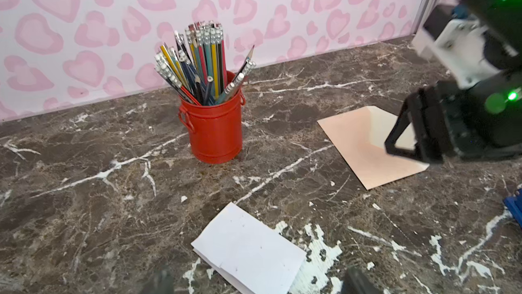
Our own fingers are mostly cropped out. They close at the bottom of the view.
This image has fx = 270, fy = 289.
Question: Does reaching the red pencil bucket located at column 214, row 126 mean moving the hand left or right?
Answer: Hmm, left.

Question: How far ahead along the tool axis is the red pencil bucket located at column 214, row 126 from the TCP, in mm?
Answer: 303 mm from the fingertips.

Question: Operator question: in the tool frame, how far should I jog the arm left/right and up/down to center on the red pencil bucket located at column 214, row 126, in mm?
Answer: The gripper should go 58 mm to the left and 94 mm down.

